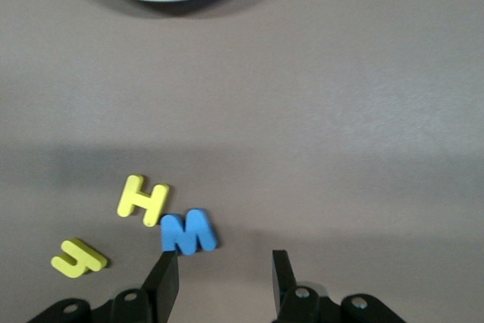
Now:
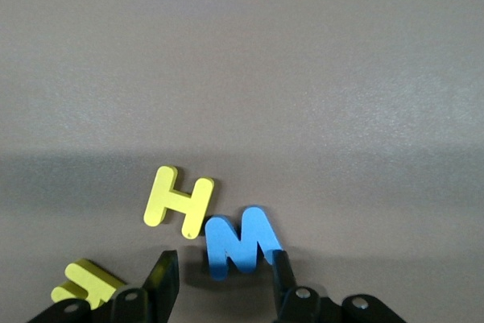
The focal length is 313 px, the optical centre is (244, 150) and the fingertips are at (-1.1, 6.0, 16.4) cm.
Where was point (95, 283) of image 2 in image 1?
[83, 255]
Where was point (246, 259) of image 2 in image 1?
[189, 245]
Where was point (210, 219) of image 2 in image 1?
[165, 215]
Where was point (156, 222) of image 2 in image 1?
[126, 214]
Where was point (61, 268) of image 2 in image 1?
[58, 243]
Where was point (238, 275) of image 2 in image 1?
[182, 255]
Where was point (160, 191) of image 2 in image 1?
[129, 192]
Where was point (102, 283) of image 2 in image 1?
[88, 256]
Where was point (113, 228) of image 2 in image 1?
[96, 216]
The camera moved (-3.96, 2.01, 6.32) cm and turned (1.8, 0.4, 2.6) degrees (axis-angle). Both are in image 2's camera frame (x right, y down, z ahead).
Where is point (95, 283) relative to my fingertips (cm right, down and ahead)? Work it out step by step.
In image 1: (83, 255)
Lens distortion: small, but the shift is too small to rely on once the turn is undone
Depth ≈ 15.9 cm
Right of the camera ≈ -7.7 cm
Down from the camera ≈ 6.9 cm
From the fingertips = (right, down, depth) - fingertips = (-7.7, 6.9, 15.9) - (-1.1, 6.0, 16.4) = (-6.6, 0.9, -0.5) cm
Between the fingers? no
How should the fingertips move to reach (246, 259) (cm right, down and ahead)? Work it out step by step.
In image 1: (189, 245)
Lens distortion: small
Corrected for the turn = (189, 245) rotated by (-1.8, -0.4, -2.6) degrees = (191, 258)
Shift in x = 191 - 246 = -55 px
Pixels from centre = 191 - 244 = -53 px
Depth = (focal length * move right - pixels from centre * move ahead) / shift = (313 * (-3.96) - (-53) * 6.32) / (-55) = (-1239.48 - (-334.96)) / (-55) = -904.52 / (-55) = 16.4 cm
Right of the camera = (x - centre x) * depth / focal length = (246 - 244) * 16.4 / 313 = 0.1 cm
Down from the camera = (y - centre y) * depth / focal length = (259 - 150) * 16.4 / 313 = 5.7 cm
From the fingertips = (right, down, depth) - fingertips = (0.1, 5.7, 16.4) - (-1.1, 6.0, 16.4) = (1.2, -0.3, 0.0) cm
Between the fingers? yes
